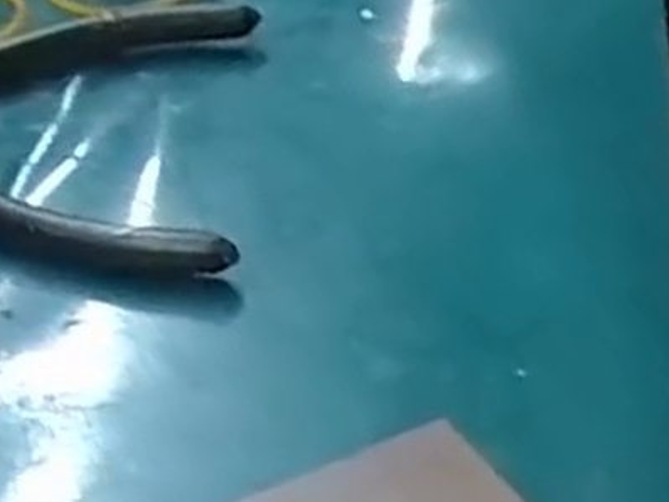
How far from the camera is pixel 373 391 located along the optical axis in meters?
0.27

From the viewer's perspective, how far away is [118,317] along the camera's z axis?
0.28 m

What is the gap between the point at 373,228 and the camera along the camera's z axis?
1.006 ft

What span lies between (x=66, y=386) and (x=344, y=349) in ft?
0.20

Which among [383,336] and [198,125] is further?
[198,125]

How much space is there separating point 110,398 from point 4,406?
22 mm

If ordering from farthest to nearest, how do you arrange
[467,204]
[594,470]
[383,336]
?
[467,204] > [383,336] > [594,470]

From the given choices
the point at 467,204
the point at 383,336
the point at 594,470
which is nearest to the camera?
the point at 594,470

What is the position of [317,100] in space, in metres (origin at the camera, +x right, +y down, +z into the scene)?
(-0.005, -0.041, 0.346)

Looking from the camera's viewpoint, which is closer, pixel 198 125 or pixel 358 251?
pixel 358 251

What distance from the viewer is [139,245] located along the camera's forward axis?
0.29 meters

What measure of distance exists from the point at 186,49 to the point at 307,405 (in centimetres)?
13.7

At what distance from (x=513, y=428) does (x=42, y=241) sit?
113 millimetres

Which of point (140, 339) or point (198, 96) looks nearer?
point (140, 339)

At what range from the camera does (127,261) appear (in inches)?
11.36

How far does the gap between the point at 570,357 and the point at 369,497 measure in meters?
0.07

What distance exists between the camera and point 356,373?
10.63 inches

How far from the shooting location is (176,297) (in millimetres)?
286

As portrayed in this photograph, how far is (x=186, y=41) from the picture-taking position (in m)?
0.36

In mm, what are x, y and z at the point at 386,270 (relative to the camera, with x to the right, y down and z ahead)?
(12, 4, 294)

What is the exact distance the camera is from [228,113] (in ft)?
1.13

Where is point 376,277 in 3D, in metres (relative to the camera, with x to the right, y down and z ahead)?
(0.009, 0.006, 0.293)

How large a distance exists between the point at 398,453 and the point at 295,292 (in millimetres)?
66
